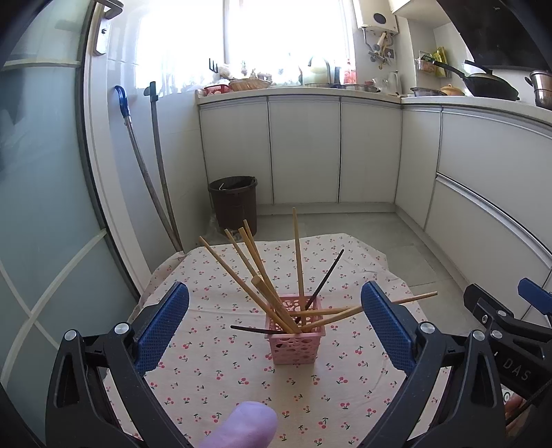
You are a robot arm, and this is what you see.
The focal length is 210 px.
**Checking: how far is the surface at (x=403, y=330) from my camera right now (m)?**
The surface at (x=403, y=330) sits about 0.062 meters away.

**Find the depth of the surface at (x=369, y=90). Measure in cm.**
It's 106.9 centimeters away.

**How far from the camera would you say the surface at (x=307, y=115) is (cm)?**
It's about 104.1 centimeters away.

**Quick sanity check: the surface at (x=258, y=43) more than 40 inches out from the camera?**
Yes

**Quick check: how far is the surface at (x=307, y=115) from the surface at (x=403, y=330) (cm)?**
117.4 centimeters

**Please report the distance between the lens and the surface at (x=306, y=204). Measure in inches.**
About 51.3 inches.

